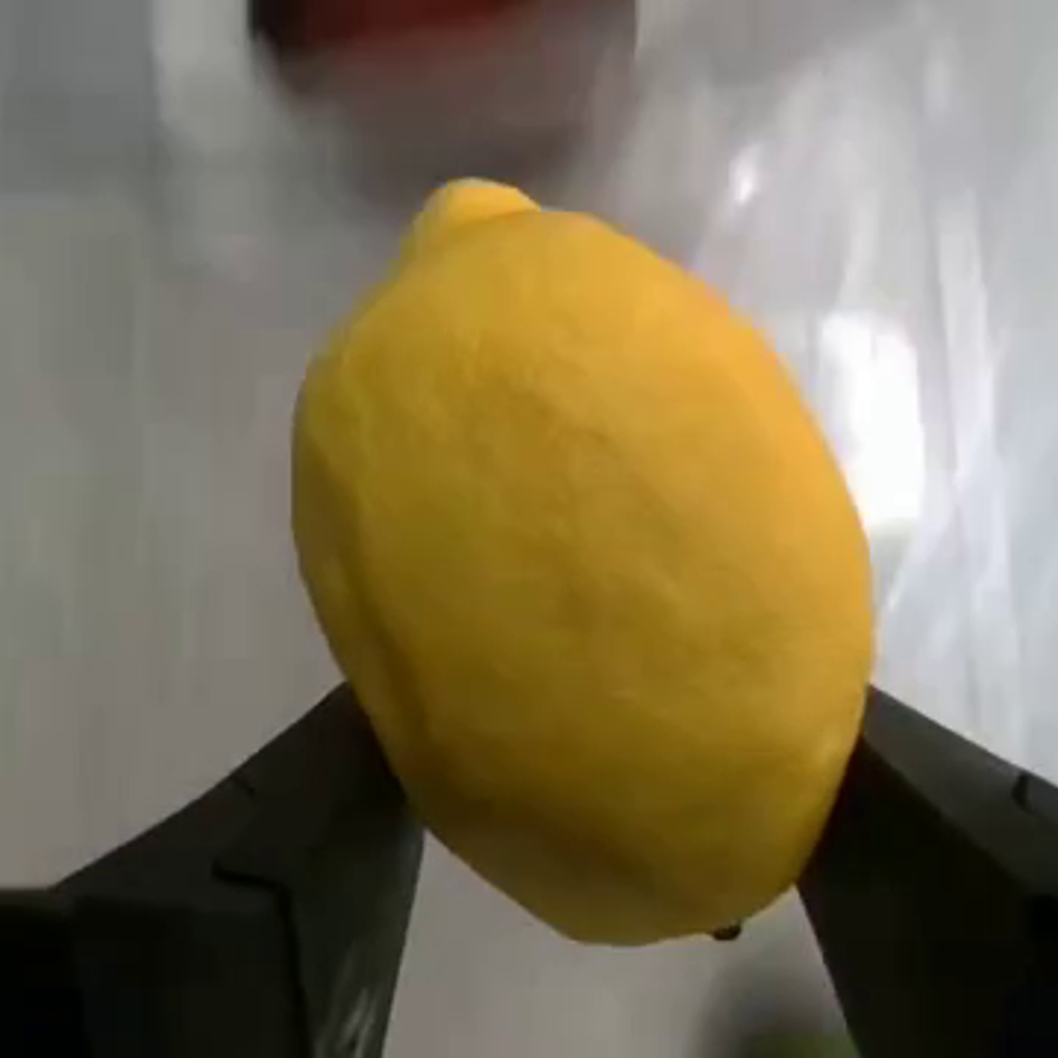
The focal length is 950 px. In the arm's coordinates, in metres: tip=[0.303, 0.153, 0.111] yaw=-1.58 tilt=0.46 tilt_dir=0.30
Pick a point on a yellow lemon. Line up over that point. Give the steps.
Yellow lemon: at (583, 559)
Where the gripper would land: (589, 694)
Offset right in the picture ~ 0.002 m
Offset up in the picture ~ 0.014 m
Picture right, in the arm's axes = (cos(yaw), sin(yaw)) = (cos(-1.58), sin(-1.58)) = (-0.009, -1.000)
Picture up, in the arm's axes = (-sin(yaw), cos(yaw)) = (1.000, -0.009)
Move = offset right * picture right + offset up * picture up = 0.002 * (-0.009, -1.000) + 0.014 * (1.000, -0.009) = (0.014, -0.002) m
New position = tip + move = (0.303, 0.153) + (0.014, -0.002) = (0.317, 0.151) m
Distance to move = sqrt(0.014**2 + (-0.002)**2) = 0.014 m
Already lined up (within 0.02 m)? 0.014 < 0.02, so yes
